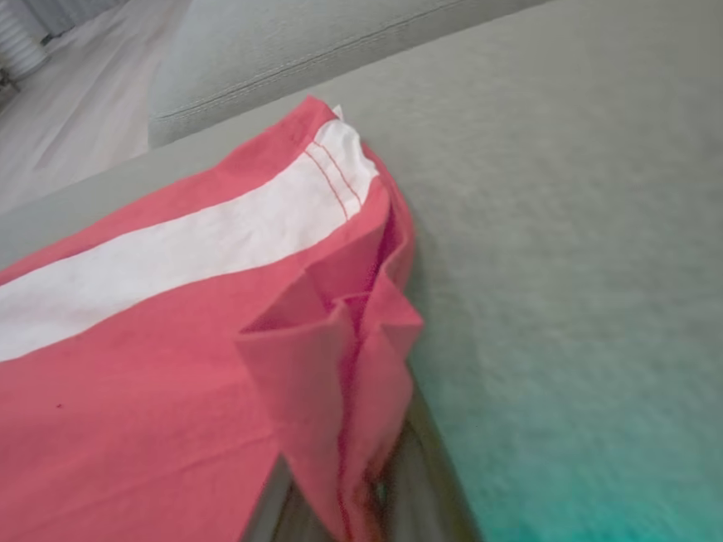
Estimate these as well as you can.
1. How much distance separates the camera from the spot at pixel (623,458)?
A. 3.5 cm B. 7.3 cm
B. 7.3 cm
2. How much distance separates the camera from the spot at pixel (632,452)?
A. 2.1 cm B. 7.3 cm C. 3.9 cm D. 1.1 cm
B. 7.3 cm
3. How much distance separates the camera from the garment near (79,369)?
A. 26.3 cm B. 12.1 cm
B. 12.1 cm
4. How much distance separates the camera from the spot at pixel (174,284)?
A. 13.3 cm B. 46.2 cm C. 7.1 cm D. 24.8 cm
A. 13.3 cm
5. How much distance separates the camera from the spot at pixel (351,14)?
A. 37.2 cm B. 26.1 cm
A. 37.2 cm
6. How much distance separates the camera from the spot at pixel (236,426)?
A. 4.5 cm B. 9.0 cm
B. 9.0 cm
